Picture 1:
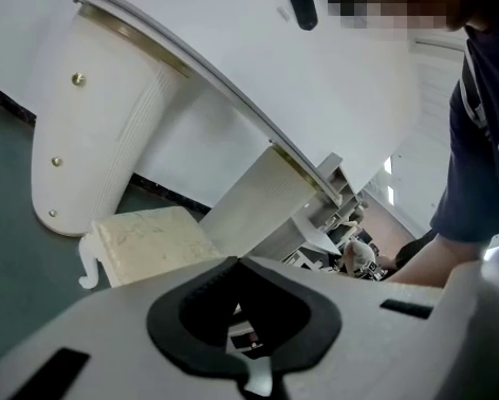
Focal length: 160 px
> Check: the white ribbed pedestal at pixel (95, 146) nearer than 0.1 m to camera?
Nope.
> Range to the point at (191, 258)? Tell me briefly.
Depth: 0.325 m.
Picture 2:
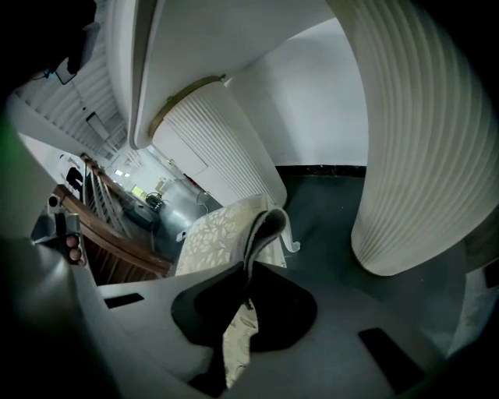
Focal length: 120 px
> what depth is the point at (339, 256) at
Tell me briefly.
I'd say 0.403 m.
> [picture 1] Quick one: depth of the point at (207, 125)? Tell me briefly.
I'd estimate 0.777 m.
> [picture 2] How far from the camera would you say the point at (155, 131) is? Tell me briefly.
It's about 0.303 m away.
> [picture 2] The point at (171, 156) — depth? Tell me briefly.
The point at (171, 156) sits about 0.393 m away.
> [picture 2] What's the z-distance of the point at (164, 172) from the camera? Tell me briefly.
3.154 m.
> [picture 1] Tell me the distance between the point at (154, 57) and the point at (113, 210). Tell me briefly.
About 0.604 m apart.
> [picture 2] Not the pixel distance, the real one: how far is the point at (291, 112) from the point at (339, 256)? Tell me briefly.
Roughly 0.704 m in a straight line.
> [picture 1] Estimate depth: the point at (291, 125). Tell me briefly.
About 0.930 m from the camera.
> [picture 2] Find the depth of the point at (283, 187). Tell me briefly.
The point at (283, 187) sits about 0.694 m away.
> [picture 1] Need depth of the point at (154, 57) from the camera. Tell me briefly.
0.218 m, roughly.
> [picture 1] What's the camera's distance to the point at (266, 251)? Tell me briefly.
That's 1.265 m.
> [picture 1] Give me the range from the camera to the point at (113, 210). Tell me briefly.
I'd say 0.543 m.
